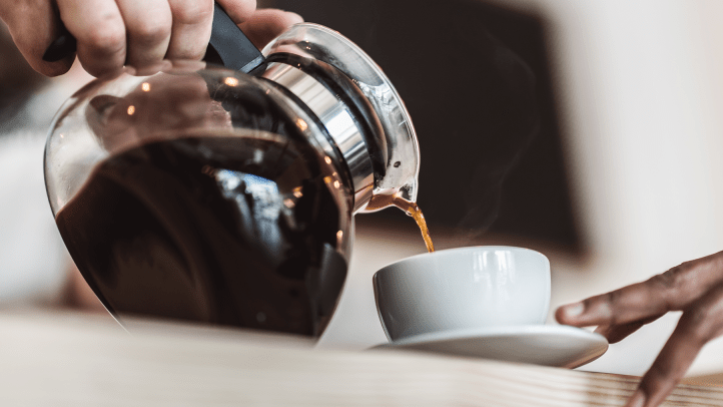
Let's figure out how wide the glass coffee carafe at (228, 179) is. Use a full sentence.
The glass coffee carafe at (228, 179) is approximately 16.9 cm in width.
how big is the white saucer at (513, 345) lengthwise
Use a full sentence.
From one end to the other, the white saucer at (513, 345) is roughly 11.8 cm.
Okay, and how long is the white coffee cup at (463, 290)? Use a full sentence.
Along its longest axis, the white coffee cup at (463, 290) measures 10.2 cm.
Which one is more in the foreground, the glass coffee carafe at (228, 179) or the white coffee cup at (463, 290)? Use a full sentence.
Between the white coffee cup at (463, 290) and the glass coffee carafe at (228, 179), the nearer to the camera turns out to be the glass coffee carafe.
